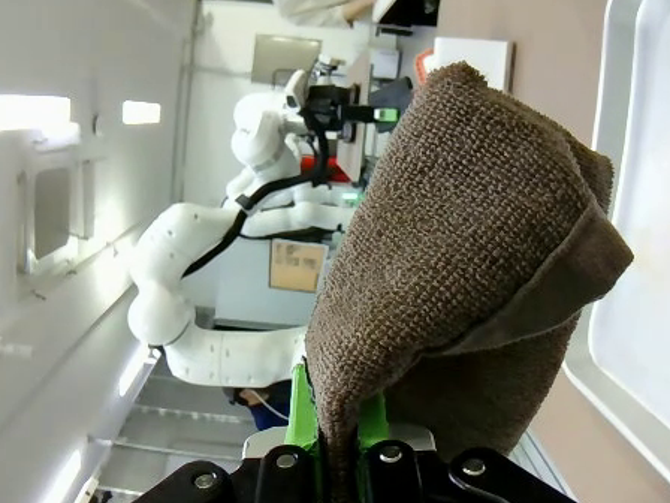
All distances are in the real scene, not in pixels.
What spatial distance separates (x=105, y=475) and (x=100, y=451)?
9.58 inches

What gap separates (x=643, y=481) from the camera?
351mm

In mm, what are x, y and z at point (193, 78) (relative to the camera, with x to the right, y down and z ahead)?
(-1451, -1776, 5331)

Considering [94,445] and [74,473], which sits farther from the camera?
[94,445]

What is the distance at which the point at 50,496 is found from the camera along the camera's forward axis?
2982 mm

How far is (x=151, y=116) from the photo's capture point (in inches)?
185.55

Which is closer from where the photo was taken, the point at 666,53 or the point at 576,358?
the point at 666,53

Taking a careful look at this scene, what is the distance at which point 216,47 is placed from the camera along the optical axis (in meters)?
5.290

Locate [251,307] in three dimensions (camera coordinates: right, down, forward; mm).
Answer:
(-846, 576, 5550)

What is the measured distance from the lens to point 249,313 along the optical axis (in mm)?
5563

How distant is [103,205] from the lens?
3.838 metres

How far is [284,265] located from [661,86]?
3112 mm

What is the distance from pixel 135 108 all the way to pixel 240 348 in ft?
12.524

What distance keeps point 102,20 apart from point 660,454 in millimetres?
3930

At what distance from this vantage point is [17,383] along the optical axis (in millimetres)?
2627

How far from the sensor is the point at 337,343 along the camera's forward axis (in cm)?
11.4

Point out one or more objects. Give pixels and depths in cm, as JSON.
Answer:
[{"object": "cloth", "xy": [467, 252], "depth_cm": 10.5}]

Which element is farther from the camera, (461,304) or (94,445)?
(94,445)
